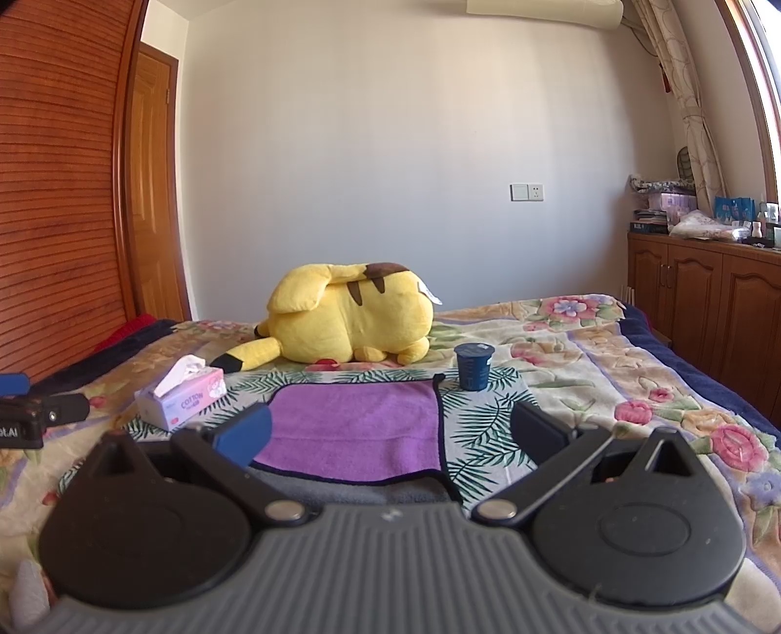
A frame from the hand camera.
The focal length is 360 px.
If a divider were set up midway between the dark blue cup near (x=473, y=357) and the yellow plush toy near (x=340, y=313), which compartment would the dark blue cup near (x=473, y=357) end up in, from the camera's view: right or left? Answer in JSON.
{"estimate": "right"}

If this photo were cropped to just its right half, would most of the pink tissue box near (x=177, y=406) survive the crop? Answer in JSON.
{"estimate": "no"}

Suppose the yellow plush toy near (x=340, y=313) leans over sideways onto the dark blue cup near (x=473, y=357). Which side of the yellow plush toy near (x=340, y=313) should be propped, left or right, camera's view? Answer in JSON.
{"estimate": "right"}

